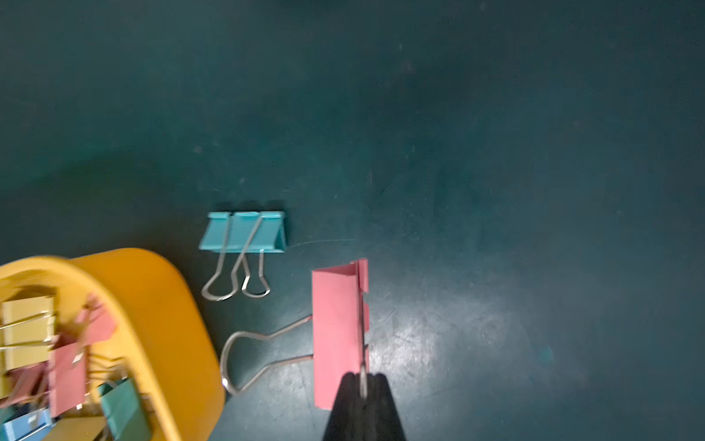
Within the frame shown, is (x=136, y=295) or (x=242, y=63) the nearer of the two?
(x=136, y=295)

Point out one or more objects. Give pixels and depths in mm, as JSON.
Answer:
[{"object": "teal clip", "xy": [242, 233], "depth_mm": 203}, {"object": "storage box", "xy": [179, 322], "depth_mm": 196}, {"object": "tabletop", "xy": [523, 145], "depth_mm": 186}, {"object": "pink clip", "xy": [340, 331], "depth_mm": 111}]

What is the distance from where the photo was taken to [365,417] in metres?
0.075

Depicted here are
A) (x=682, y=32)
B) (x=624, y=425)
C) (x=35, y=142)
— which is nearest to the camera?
(x=682, y=32)

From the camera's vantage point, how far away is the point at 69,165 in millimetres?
229

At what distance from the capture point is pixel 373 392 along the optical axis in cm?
8.2

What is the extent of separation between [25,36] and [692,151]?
0.447 metres

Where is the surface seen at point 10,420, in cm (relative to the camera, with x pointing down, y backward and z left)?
(14.6, -23.9, 26.7)

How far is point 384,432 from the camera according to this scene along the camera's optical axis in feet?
0.221

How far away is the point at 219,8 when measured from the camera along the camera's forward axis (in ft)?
0.651

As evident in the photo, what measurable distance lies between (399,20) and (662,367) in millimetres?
270

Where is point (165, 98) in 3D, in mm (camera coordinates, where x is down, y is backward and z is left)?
(-80, -212, 131)

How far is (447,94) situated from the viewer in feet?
0.616

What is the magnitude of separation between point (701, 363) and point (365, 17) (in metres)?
0.299

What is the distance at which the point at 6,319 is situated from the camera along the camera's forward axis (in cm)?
22.9

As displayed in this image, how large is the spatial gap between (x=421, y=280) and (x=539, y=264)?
76mm

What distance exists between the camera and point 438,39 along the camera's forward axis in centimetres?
18.4

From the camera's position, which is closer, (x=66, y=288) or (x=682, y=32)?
(x=682, y=32)
